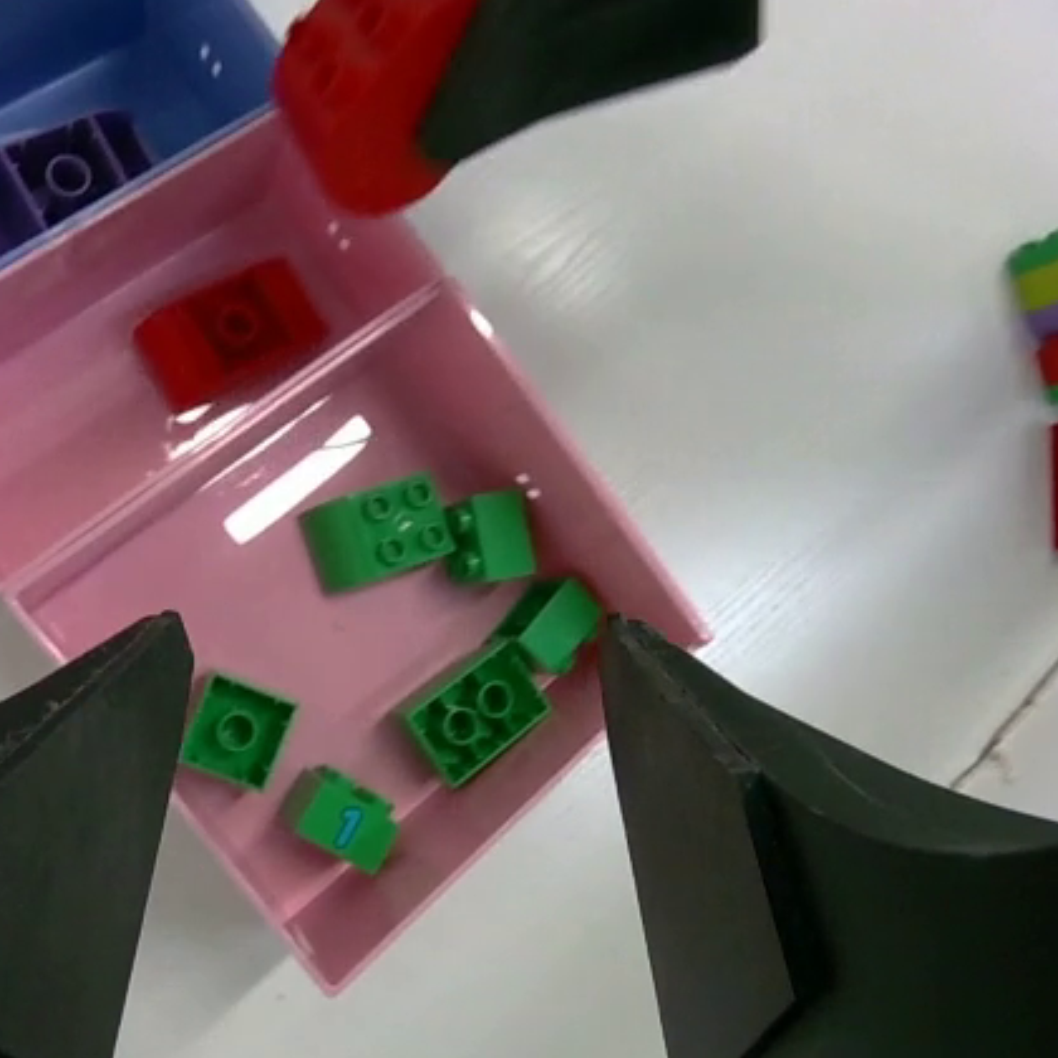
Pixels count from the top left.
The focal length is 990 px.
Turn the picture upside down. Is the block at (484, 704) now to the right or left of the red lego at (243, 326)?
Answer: left
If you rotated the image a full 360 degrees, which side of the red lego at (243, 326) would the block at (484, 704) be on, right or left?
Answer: right
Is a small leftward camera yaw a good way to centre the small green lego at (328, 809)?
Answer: yes
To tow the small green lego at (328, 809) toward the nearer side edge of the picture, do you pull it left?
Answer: yes
